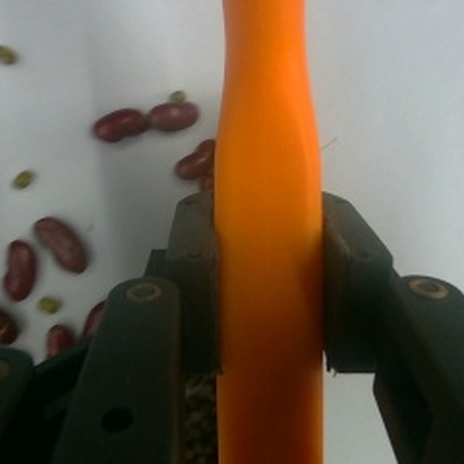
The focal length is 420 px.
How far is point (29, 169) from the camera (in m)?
0.114
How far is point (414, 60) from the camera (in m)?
0.175
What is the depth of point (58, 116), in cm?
11.7
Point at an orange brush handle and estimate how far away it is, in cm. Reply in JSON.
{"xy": [267, 169], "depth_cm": 7.1}
